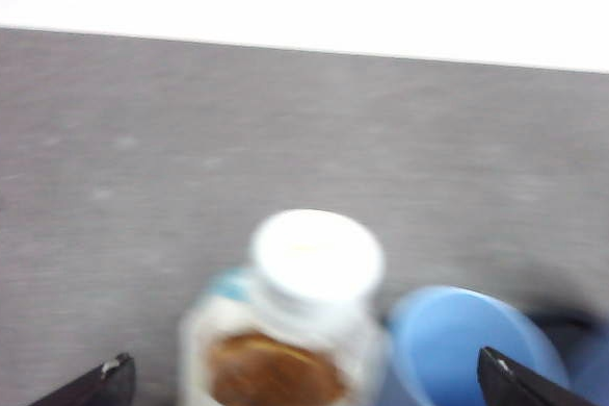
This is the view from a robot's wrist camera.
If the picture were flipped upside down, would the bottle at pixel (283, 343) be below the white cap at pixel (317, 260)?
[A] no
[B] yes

[A]

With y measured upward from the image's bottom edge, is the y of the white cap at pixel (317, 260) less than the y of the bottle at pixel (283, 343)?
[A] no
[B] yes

[A]

